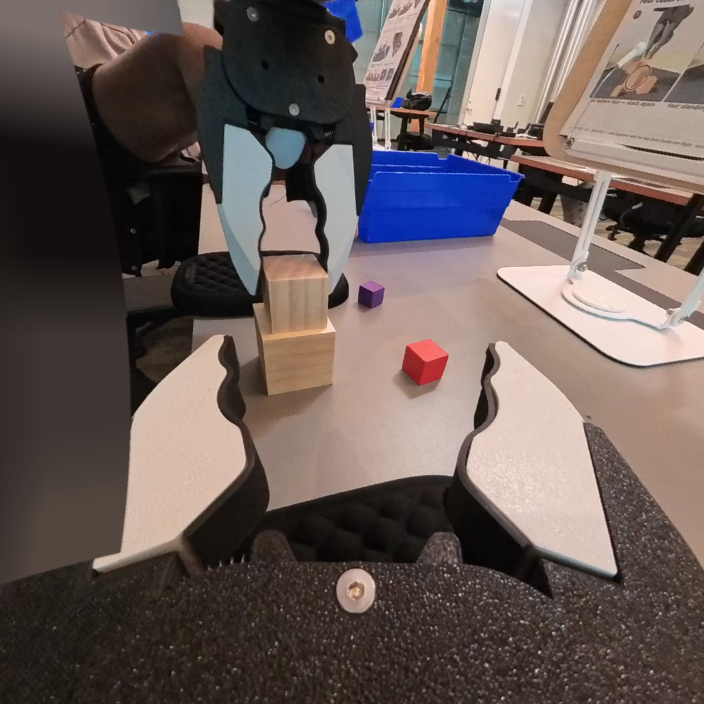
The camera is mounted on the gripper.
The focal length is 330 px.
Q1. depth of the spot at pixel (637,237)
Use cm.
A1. 215.7 centimeters

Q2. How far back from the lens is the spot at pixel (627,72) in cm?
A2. 34.3 centimeters

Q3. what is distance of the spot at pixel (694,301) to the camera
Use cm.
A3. 34.2 centimeters

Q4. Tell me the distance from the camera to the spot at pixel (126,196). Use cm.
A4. 103.5 centimeters

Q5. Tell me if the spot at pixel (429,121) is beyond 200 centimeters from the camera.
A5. Yes

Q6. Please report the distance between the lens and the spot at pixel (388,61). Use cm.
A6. 119.7 centimeters

